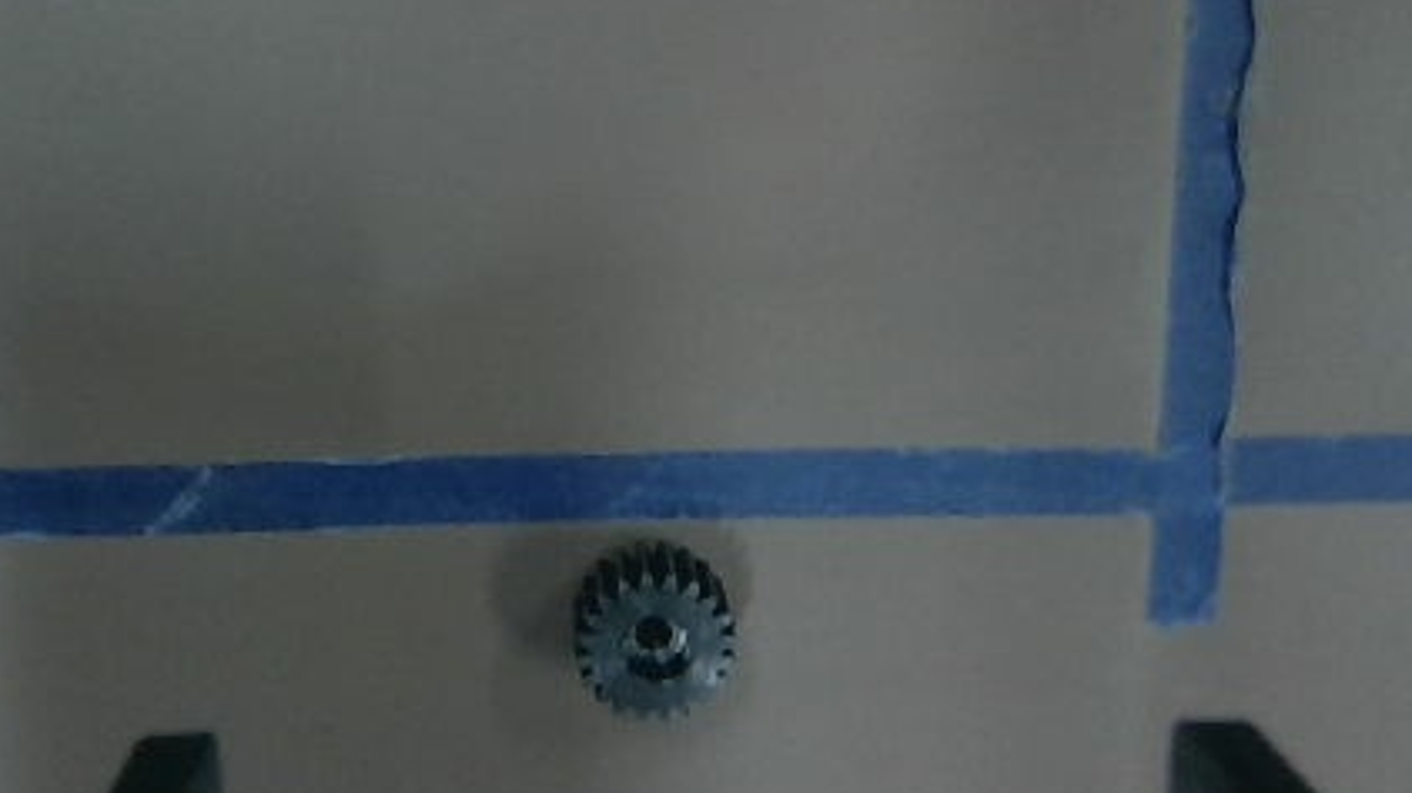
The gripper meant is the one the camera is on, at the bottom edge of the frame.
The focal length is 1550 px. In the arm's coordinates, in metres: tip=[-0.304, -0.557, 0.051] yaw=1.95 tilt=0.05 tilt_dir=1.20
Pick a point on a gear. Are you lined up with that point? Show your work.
Gear: pixel (657, 617)
Where the gripper would land: (648, 588)
Offset right in the picture ≈ 0.001 m
Offset up in the picture ≈ -0.006 m
Picture right, in the arm's axes = (cos(yaw), sin(yaw)) = (cos(1.95), sin(1.95)) = (-0.370, 0.929)
Picture up, in the arm's axes = (-sin(yaw), cos(yaw)) = (-0.929, -0.370)
Move = offset right · picture right + offset up · picture up = 0.001 · (-0.370, 0.929) + (-0.006) · (-0.929, -0.370) = (0.005, 0.003) m
Goal = tip + move = (-0.304, -0.557) + (0.005, 0.003) = (-0.299, -0.554) m
Length of the move = √(0.005² + 0.003²) = 0.006 m
Lined up (within 0.02 m)? 0.006 < 0.02, so yes
